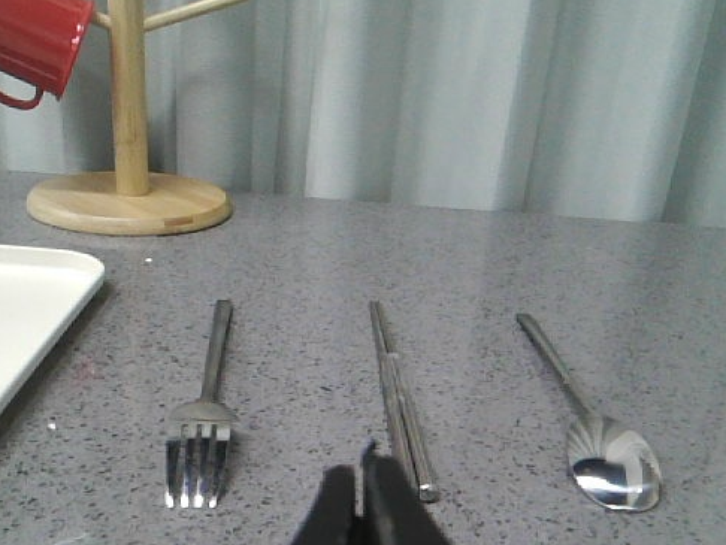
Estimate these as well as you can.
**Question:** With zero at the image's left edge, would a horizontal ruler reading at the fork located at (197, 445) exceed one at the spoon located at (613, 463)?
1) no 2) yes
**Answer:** 1) no

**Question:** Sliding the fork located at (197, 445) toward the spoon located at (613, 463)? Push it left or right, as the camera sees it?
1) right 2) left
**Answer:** 1) right

